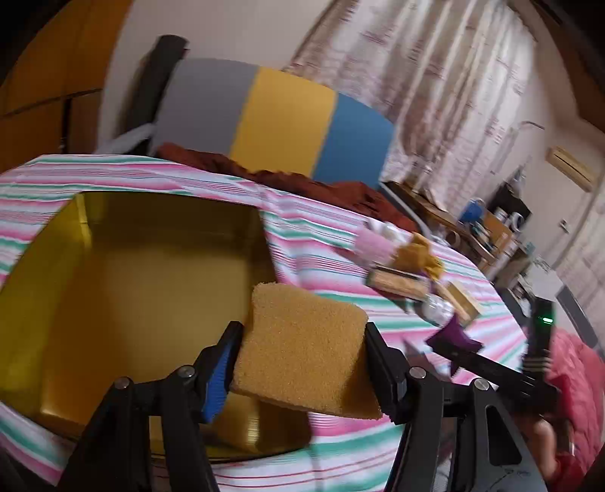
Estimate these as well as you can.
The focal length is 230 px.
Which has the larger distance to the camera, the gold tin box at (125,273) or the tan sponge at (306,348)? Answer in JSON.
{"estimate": "gold tin box"}
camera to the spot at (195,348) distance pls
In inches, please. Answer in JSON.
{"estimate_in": 7.3}
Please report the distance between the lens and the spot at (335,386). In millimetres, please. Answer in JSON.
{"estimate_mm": 86}
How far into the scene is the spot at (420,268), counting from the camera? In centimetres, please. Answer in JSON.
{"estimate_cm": 38.6}
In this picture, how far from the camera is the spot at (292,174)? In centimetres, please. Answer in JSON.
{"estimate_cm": 54.5}
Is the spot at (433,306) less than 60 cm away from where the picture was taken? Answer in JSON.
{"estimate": true}
